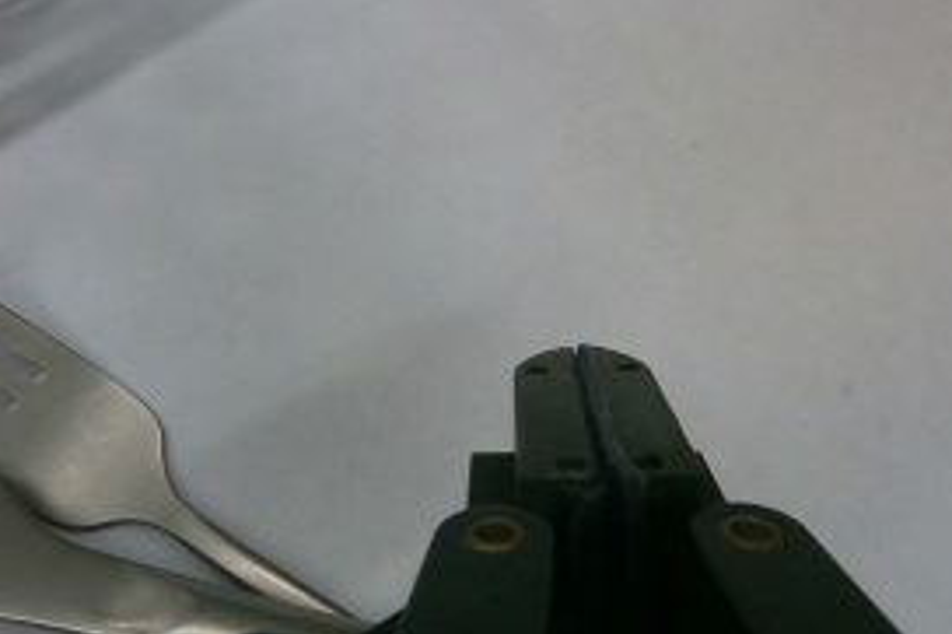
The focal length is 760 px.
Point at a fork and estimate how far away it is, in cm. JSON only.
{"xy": [54, 425], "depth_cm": 12.0}
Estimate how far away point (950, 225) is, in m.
0.158
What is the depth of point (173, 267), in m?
0.130
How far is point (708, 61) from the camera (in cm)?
15.9
